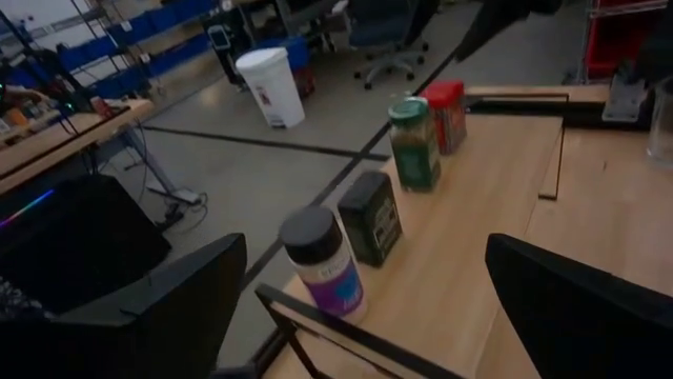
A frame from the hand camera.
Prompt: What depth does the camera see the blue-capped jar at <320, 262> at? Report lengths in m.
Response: 0.25 m

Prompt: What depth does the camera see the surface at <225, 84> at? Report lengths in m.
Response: 4.78 m

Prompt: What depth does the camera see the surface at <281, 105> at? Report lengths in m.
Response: 2.94 m

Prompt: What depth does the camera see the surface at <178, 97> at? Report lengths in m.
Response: 4.99 m

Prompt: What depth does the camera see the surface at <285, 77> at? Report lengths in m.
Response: 2.86 m

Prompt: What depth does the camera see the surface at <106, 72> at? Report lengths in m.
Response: 4.92 m

